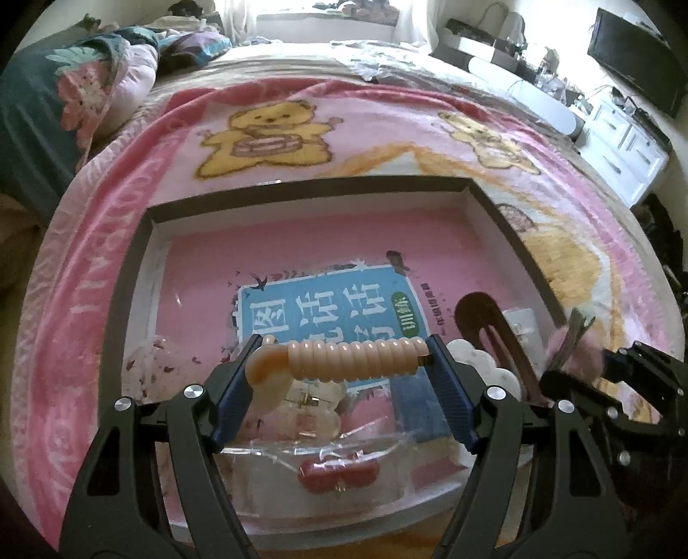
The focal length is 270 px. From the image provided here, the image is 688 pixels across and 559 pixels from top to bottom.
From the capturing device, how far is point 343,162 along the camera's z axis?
0.278 m

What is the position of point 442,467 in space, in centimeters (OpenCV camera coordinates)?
(5.9, 11.5, 11.8)

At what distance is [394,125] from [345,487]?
0.426 m

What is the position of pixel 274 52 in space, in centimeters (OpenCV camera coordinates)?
(-28.8, -92.8, 79.0)

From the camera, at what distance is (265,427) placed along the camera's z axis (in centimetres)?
12.5

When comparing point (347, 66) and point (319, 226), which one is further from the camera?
point (347, 66)

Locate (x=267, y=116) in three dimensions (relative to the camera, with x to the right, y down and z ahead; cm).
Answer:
(-11.4, -23.8, 33.9)

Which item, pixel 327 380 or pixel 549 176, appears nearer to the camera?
pixel 327 380

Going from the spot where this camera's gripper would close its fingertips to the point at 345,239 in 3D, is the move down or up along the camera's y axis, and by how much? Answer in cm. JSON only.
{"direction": "up", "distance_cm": 6.3}

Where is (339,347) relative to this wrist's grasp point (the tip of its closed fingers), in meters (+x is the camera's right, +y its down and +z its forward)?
(-0.001, -0.005, -0.025)

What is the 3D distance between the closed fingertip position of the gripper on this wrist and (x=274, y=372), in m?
0.042

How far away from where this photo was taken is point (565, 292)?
0.209 metres

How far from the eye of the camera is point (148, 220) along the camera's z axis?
0.173m

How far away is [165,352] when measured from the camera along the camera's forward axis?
10.6 centimetres

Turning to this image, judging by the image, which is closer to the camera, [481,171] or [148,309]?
[148,309]

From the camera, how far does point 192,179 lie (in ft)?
0.806

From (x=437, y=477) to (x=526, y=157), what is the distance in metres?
0.539

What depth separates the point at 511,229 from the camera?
194 millimetres

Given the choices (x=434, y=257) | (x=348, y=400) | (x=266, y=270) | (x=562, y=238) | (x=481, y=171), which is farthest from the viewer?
(x=481, y=171)

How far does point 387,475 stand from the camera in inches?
3.72

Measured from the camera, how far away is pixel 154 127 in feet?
0.952

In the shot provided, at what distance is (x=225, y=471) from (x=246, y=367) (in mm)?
66

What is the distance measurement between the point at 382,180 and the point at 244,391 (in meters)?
0.194

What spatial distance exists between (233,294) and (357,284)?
0.088 metres

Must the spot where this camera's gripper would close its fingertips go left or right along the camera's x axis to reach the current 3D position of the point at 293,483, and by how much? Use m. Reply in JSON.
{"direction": "left", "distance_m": 0.022}

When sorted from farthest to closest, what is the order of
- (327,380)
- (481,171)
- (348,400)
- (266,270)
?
1. (481,171)
2. (266,270)
3. (348,400)
4. (327,380)
